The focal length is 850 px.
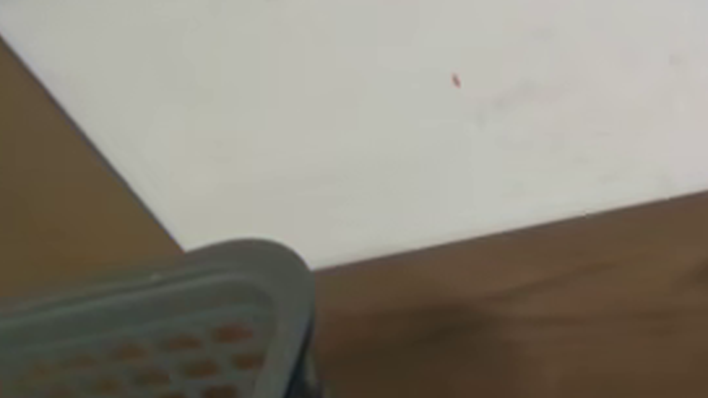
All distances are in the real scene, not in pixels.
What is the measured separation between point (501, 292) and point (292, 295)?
36.1 cm

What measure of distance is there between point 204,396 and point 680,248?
0.40m

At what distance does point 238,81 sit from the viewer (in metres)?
0.75

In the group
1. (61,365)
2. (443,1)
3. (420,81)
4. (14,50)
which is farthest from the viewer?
(14,50)

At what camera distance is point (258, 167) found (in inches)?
31.61

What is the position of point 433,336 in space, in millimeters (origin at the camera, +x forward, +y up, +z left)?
(725, -119, -70)

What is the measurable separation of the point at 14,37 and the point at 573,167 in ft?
1.58

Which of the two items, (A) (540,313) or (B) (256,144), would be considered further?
(B) (256,144)

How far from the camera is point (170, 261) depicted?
0.47 metres

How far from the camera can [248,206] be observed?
2.748ft

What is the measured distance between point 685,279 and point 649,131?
5.08 inches

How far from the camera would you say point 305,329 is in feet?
1.26

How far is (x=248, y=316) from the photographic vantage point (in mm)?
449

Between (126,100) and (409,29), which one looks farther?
(126,100)

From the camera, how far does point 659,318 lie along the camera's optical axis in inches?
24.61

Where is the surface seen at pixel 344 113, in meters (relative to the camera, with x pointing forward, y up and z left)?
(0.742, 0.072, 0.004)

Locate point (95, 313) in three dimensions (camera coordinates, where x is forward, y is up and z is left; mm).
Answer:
(485, -63, 137)

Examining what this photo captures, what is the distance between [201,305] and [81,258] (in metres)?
0.36

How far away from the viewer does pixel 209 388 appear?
1.713 ft

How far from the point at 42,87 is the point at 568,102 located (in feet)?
1.49

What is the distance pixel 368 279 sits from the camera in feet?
2.70

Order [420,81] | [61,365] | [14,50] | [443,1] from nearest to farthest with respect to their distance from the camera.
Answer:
1. [61,365]
2. [443,1]
3. [420,81]
4. [14,50]

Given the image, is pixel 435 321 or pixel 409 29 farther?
pixel 435 321
